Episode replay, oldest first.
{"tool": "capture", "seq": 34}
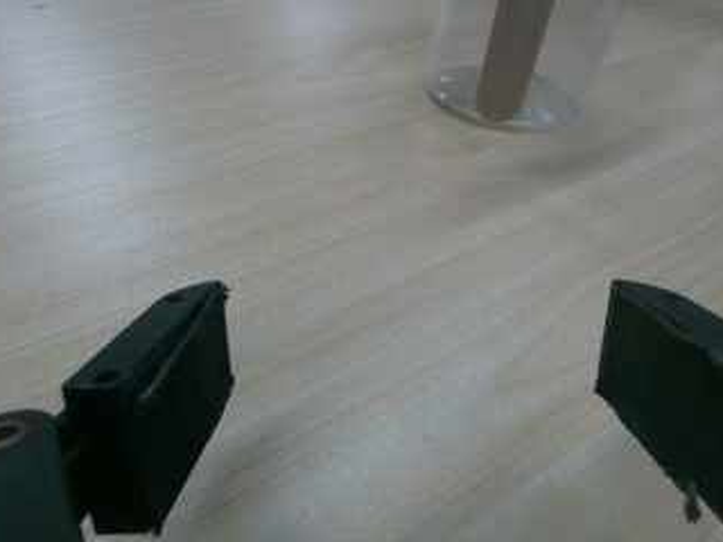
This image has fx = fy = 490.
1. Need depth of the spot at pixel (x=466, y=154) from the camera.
20.4 cm
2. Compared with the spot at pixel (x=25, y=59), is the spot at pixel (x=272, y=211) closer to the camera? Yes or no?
Yes
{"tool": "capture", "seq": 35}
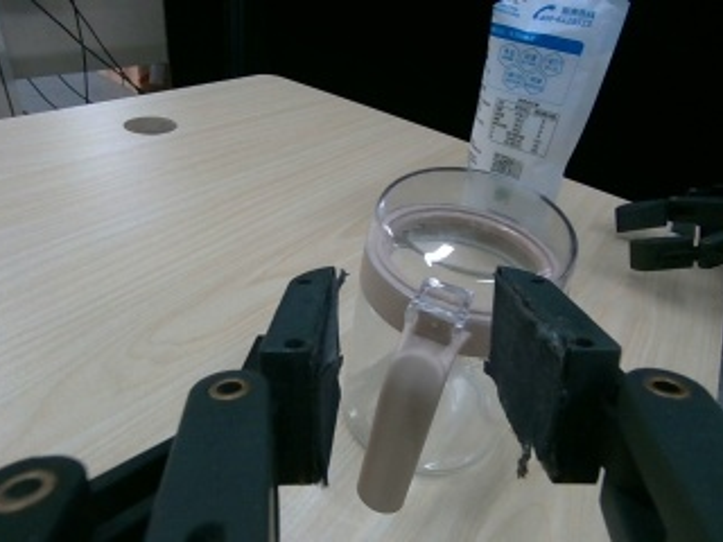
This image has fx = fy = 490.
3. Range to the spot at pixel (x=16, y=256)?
29.4 cm
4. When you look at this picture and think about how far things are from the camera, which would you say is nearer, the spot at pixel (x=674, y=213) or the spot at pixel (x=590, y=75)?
The spot at pixel (x=590, y=75)
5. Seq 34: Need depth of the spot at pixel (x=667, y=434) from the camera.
7.5 cm
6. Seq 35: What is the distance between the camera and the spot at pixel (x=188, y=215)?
35.9 cm
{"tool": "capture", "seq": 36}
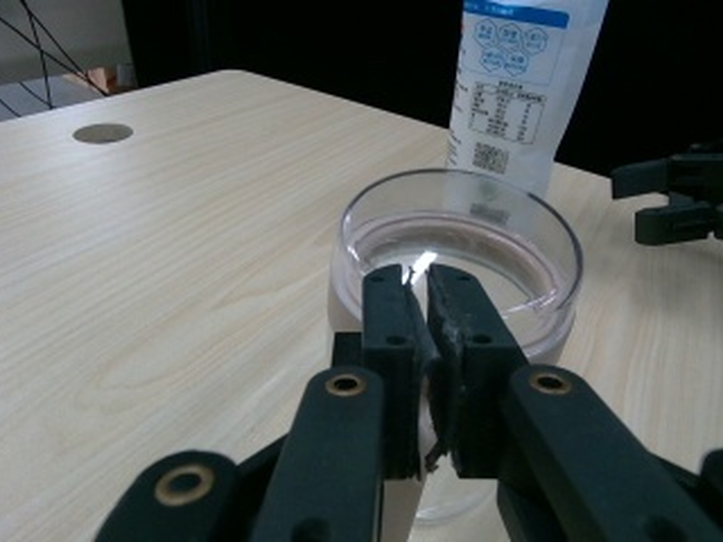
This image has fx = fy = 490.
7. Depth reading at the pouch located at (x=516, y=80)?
25.9 cm
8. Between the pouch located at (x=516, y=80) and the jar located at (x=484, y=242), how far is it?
13.4 cm
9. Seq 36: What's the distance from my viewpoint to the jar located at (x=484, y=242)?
16.9 cm
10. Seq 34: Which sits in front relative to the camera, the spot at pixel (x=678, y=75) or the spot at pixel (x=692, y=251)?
The spot at pixel (x=692, y=251)
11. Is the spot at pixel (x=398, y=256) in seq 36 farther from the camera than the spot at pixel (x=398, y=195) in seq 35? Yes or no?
No
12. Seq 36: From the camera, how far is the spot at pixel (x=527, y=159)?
27.7 cm
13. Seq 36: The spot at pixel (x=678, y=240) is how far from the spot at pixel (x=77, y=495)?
34.4 cm
